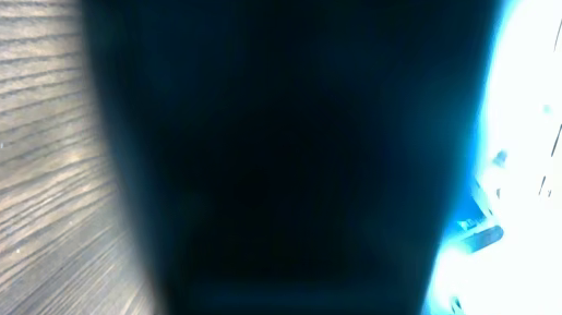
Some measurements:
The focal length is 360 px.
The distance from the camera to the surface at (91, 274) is 26 centimetres.
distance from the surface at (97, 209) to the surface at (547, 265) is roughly 123 centimetres
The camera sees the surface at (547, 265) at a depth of 103 centimetres.
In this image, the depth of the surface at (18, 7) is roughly 16 centimetres.
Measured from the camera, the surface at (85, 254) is 25 centimetres away.
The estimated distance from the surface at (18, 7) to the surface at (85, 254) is 16 centimetres.
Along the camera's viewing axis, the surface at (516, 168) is 96 centimetres out.
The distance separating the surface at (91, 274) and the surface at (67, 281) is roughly 3 centimetres.
